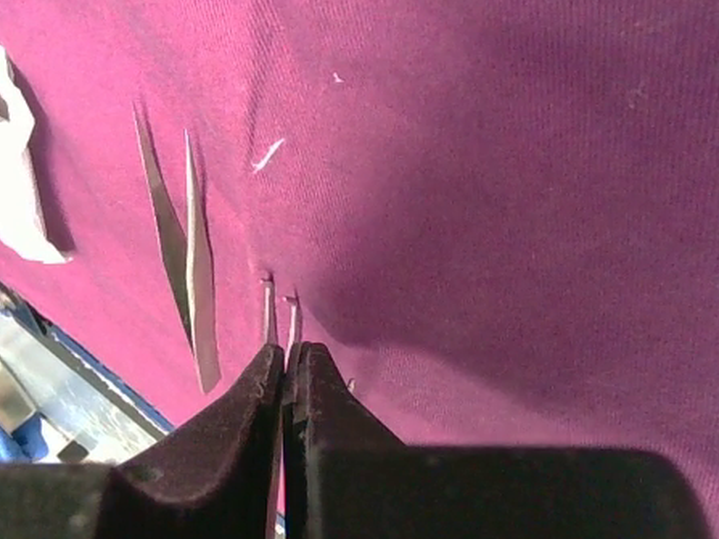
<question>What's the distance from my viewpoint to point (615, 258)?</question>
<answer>About 0.096 metres</answer>
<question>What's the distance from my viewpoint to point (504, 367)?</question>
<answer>About 0.130 metres</answer>
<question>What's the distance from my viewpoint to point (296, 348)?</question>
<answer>About 0.136 metres</answer>
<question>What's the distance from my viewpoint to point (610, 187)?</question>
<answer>About 0.089 metres</answer>
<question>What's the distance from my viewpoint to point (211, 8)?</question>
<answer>About 0.110 metres</answer>
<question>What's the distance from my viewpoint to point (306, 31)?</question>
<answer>About 0.101 metres</answer>
